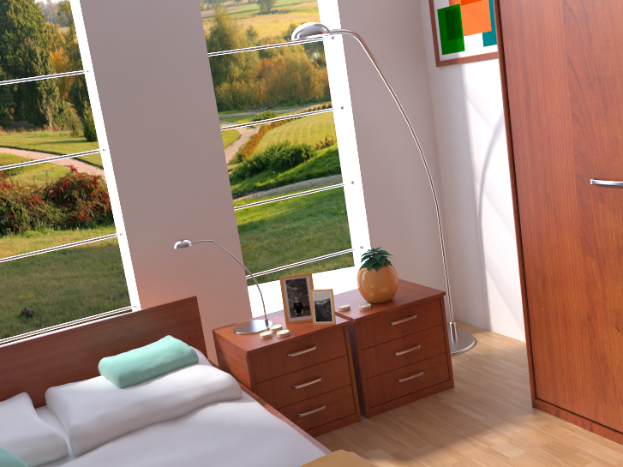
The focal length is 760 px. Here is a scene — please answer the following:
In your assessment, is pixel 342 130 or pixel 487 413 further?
pixel 342 130

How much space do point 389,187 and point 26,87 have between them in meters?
2.63

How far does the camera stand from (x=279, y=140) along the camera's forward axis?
18.1 ft

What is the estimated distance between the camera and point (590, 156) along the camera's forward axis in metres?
2.47

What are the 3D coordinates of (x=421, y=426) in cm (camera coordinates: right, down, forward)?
(42, 74, 295)

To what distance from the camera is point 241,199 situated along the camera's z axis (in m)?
5.52

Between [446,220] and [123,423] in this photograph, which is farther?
[446,220]

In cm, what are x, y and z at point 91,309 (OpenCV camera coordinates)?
(-155, 54, 528)

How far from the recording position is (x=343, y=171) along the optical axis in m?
3.90

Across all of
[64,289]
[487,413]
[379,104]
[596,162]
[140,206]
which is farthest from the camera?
[64,289]

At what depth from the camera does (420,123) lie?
12.7ft

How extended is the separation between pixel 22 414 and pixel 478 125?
235cm

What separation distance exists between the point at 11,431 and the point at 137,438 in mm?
432

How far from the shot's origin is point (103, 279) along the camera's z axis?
5290 mm

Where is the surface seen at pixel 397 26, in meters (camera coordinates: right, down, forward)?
(0.42, -1.01, 3.76)

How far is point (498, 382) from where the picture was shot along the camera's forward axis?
3.25 m

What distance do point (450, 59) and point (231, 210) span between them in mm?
1269

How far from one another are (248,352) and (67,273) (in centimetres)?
281

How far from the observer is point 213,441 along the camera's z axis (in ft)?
7.81

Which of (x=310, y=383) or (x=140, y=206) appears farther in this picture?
(x=140, y=206)

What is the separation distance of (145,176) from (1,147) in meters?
2.14

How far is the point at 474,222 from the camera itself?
3803 millimetres

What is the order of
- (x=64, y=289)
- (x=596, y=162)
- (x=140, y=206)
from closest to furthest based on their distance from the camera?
(x=596, y=162)
(x=140, y=206)
(x=64, y=289)
